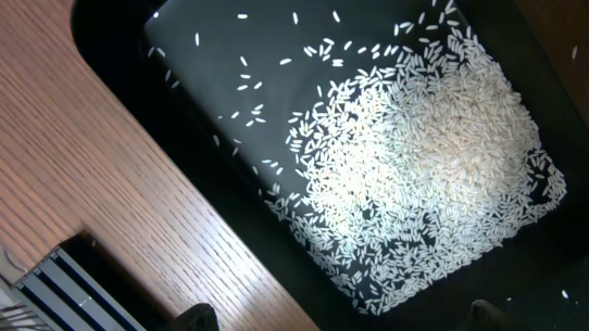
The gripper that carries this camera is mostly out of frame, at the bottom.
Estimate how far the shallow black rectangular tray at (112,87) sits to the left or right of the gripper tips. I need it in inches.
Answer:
From here, 4.8 inches to the left.
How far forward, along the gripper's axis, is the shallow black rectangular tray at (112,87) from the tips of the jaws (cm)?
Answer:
12.3 centimeters in the pointing direction.
